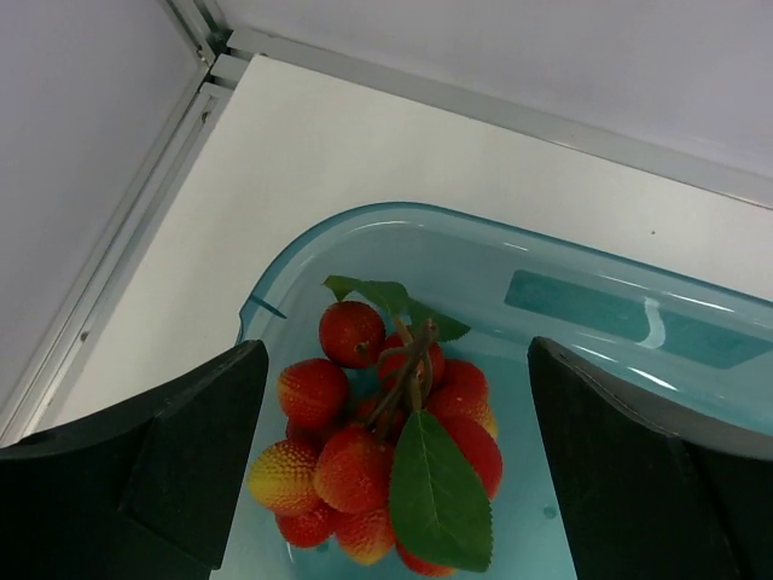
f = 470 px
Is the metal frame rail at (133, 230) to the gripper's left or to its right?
left
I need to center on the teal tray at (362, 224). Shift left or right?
left
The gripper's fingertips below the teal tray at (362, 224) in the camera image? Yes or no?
Yes.
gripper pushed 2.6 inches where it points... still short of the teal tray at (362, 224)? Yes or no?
Yes.
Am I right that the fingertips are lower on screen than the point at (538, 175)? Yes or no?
Yes.
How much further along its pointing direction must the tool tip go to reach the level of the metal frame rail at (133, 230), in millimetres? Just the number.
182
